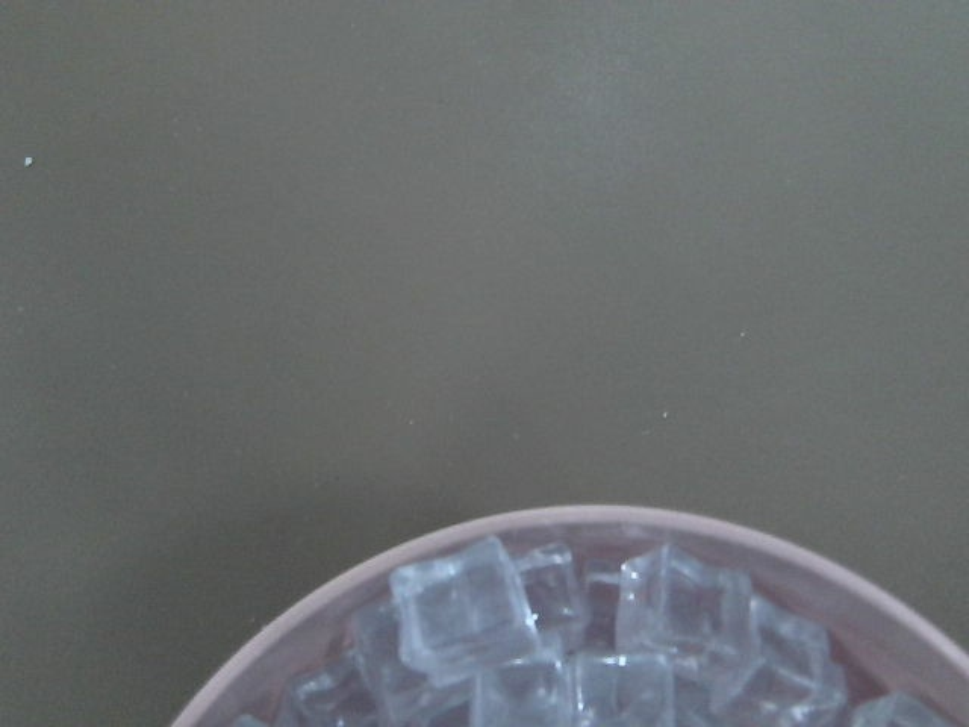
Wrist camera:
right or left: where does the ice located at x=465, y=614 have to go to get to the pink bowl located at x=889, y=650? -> right
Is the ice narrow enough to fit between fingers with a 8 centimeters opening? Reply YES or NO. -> YES
